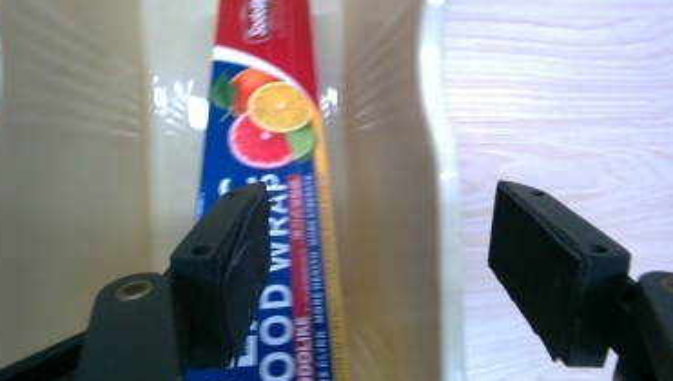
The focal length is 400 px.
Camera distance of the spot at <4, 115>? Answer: 13.5 cm
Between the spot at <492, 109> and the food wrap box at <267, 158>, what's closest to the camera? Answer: the food wrap box at <267, 158>
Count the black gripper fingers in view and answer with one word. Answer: Two
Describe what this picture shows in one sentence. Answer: A gripper's two black fingers are positioned over a pale plastic bin holding a red and blue box of food wrap, with a light wood-grain surface to the right.
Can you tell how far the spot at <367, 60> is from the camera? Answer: 23.1 cm
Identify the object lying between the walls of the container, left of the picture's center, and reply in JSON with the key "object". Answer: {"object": "box of food wrap"}
